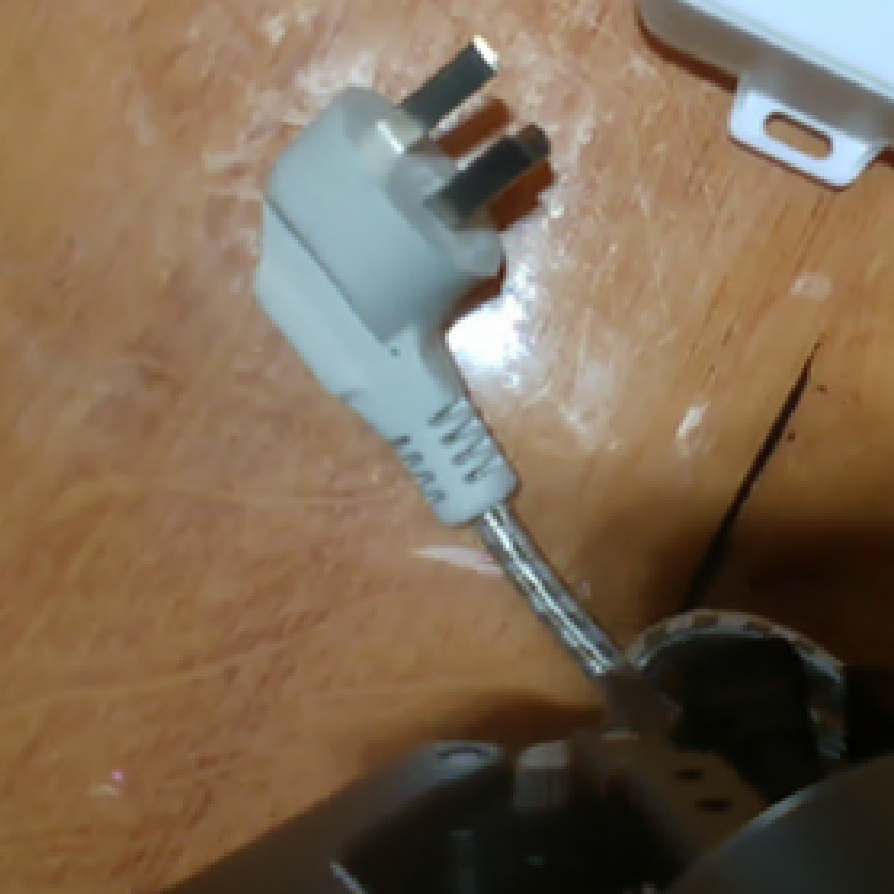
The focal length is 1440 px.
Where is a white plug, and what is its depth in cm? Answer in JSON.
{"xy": [376, 235], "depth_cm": 21.4}
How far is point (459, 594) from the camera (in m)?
0.245
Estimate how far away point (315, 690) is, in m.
0.245
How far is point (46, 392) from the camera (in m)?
0.247
